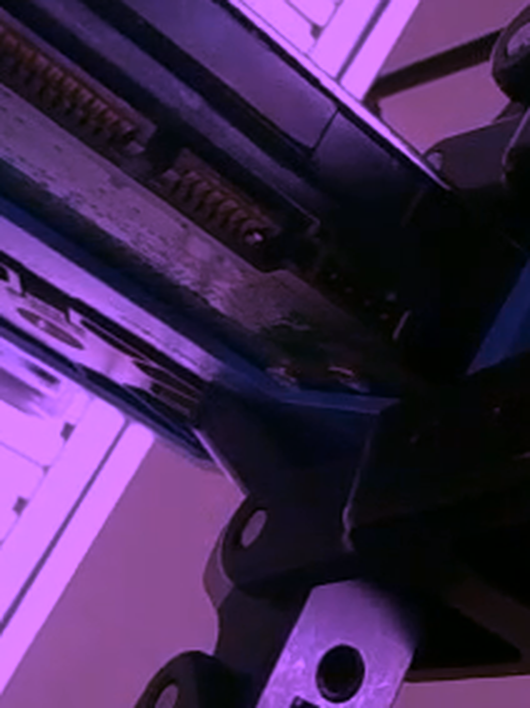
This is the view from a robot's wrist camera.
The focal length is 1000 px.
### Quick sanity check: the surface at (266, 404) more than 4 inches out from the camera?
yes

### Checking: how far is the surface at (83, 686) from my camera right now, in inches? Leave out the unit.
52.4

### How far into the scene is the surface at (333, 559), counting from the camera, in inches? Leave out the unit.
4.0

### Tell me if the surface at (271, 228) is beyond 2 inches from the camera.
yes

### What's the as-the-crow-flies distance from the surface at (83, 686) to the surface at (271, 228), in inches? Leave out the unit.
52.1

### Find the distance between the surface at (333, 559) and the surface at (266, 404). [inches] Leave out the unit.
1.6

